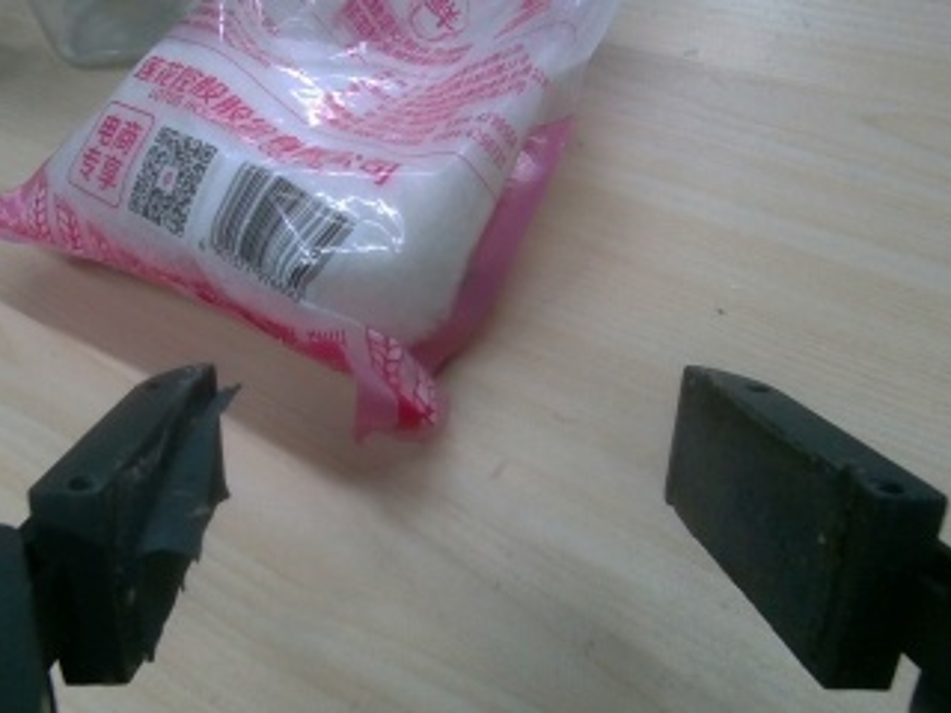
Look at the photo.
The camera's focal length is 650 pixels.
Prompt: Do you know how wide the barcode at (277, 230) is in inches? Leave out the unit.
Response: 0.8

Prompt: What depth does the camera see the barcode at (277, 230) at in inches? Leave out the unit.
Response: 5.3

